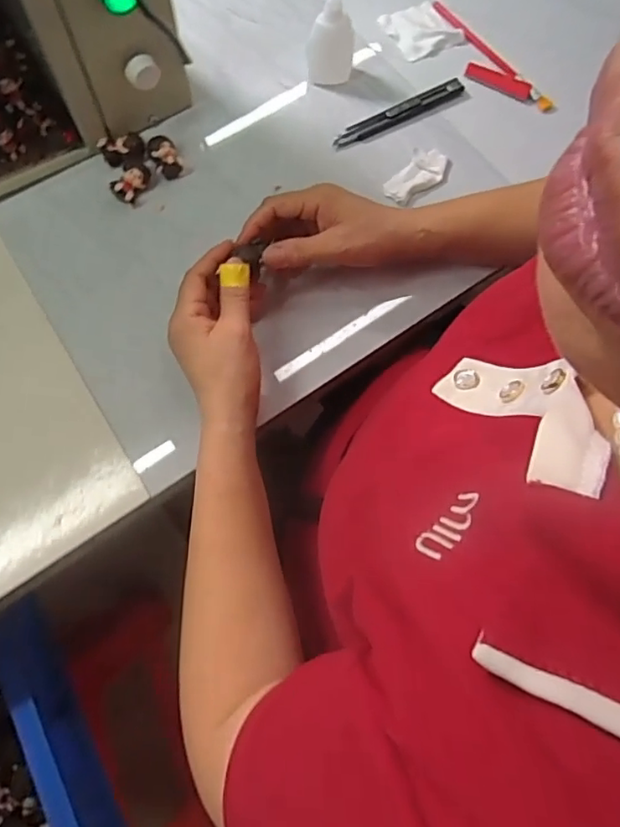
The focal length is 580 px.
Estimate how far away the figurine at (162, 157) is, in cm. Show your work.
Endpoints: (152, 136), (176, 179)
Real span ≈ 4.4 cm
Span in the image = √((176 - 152)² + (179 - 136)²) = 49 px
Distance from the camera = focal length × real span / span in the image = 580 × 4.4 / 49 = 52.1 cm
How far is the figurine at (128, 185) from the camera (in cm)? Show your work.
Endpoints: (147, 166), (117, 199)
Real span ≈ 4.0 cm
Span in the image = √((147 - 117)² + (199 - 166)²) = 45 px
Distance from the camera = focal length × real span / span in the image = 580 × 4.0 / 45 = 51.6 cm
